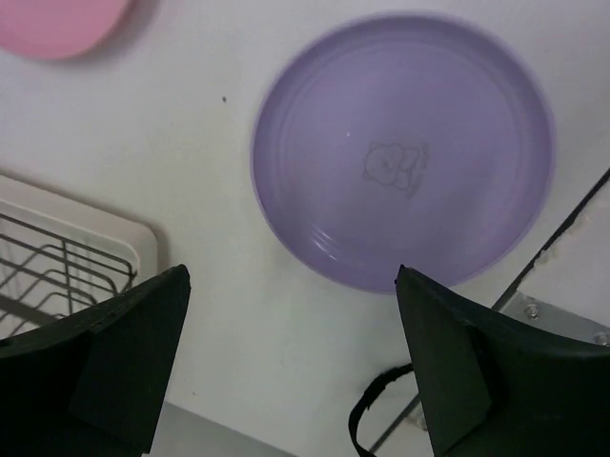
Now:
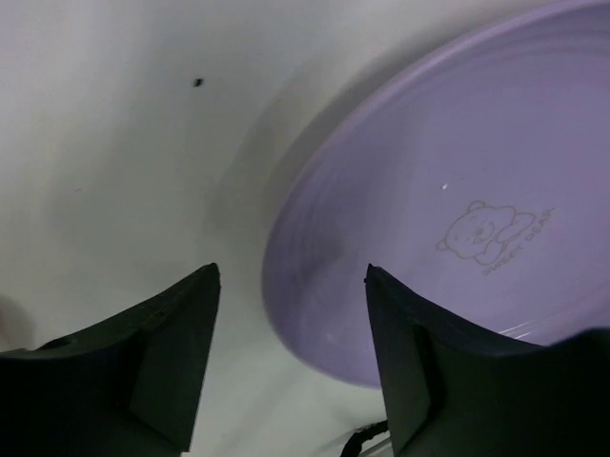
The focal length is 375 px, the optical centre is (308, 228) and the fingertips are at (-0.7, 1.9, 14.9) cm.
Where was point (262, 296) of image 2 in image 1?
[267, 220]
